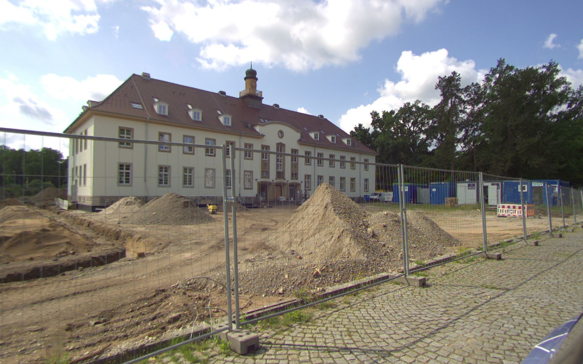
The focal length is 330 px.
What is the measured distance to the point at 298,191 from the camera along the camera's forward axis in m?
50.3

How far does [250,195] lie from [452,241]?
35.4 meters

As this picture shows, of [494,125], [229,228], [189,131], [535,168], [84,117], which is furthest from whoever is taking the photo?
[535,168]

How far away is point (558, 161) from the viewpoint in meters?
53.2

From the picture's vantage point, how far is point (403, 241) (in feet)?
29.4

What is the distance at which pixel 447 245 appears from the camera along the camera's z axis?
12007 millimetres

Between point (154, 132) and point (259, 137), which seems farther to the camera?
point (259, 137)

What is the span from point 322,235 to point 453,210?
29.0 m

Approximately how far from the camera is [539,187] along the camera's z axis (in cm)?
3701

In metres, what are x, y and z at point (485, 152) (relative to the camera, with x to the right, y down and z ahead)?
(32.39, -4.82, 56.27)

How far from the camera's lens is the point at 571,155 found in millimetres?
61123

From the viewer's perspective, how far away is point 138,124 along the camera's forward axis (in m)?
35.9

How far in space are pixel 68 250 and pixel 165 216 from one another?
1067 centimetres

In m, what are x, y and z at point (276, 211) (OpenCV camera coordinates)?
(-1.57, 3.03, 34.55)

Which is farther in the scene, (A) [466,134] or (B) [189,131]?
(A) [466,134]

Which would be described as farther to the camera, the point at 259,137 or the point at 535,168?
the point at 535,168

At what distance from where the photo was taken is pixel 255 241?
44.4 feet

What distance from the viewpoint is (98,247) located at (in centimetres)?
1180

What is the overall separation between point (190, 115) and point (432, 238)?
121 feet

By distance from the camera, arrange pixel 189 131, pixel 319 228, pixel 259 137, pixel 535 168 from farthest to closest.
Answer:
pixel 535 168 → pixel 259 137 → pixel 189 131 → pixel 319 228

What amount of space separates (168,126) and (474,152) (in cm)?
5272

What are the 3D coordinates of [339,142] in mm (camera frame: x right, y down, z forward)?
(8548, -6826, 60266)

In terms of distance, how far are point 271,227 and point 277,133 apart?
104ft
